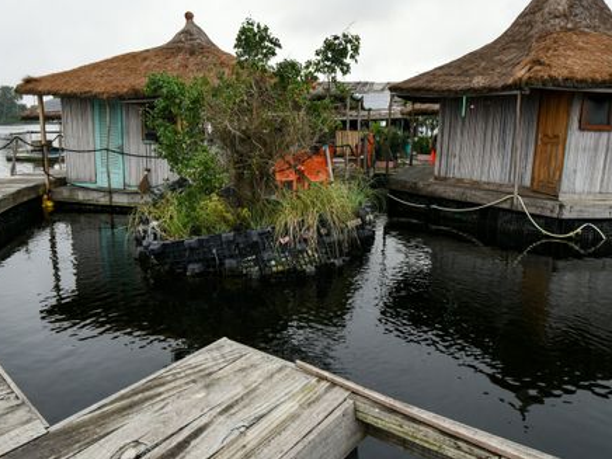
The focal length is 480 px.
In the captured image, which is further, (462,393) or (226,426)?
(462,393)

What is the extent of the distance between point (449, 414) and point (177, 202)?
594 centimetres

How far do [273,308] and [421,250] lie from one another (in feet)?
14.4

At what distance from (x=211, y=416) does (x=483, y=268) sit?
7.04m

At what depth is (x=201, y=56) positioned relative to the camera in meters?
13.8

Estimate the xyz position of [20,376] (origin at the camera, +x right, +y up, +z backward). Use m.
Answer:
(-3.02, -1.55, -5.04)

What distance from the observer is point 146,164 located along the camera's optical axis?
13073 millimetres

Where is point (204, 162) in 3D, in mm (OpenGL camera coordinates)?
(-1718, 1135, -8007)

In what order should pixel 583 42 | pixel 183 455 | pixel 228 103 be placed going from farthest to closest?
pixel 583 42, pixel 228 103, pixel 183 455

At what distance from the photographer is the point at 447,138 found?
14.4 meters

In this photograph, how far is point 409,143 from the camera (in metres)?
22.6

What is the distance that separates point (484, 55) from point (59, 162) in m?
18.2

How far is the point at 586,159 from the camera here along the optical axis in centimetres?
1149

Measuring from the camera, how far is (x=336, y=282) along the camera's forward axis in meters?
8.15

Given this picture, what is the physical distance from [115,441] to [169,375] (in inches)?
31.9

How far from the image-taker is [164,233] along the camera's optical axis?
8349 mm

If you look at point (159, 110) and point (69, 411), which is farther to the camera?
point (159, 110)

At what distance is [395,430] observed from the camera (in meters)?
3.29

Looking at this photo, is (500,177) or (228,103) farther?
(500,177)

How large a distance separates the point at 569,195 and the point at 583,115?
185 cm

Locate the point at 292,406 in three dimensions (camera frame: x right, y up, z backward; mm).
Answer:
(-97, -1195, -3325)

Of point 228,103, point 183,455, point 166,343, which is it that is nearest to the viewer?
point 183,455

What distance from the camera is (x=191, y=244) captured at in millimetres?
7829
